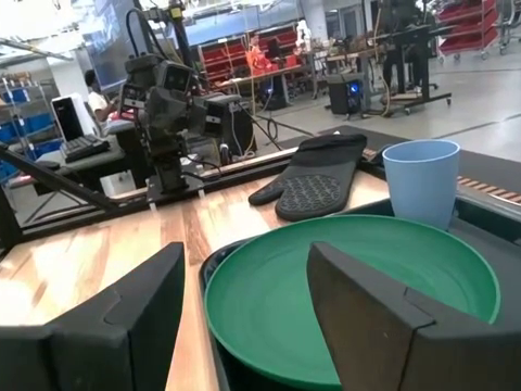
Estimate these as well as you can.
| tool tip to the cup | 35.7 cm |
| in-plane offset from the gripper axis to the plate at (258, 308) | 3.9 cm to the right; 18.4 cm down |
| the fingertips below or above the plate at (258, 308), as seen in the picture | above |
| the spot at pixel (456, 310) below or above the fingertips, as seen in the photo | below |
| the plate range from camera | 36.8 cm |
